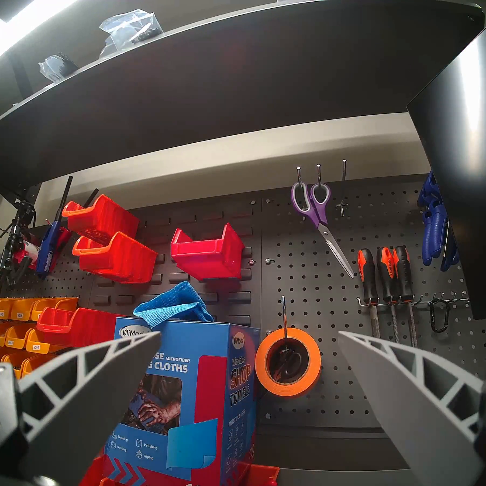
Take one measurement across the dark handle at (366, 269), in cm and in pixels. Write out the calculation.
True size ~ 10.7 cm
Edge pixels: (363, 248), (372, 303)
Size in pixels = sqrt((372 - 363)**2 + (303 - 248)**2) = 56 px
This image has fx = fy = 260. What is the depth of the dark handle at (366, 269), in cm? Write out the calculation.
Depth = focal length * true size / size in pixels = 260 * 10.7 / 56 = 49.7 cm
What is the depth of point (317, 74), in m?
0.515
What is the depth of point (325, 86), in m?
0.543
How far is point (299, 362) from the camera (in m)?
0.448
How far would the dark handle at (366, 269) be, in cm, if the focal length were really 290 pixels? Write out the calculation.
Depth = focal length * true size / size in pixels = 290 * 10.7 / 56 = 55.4 cm
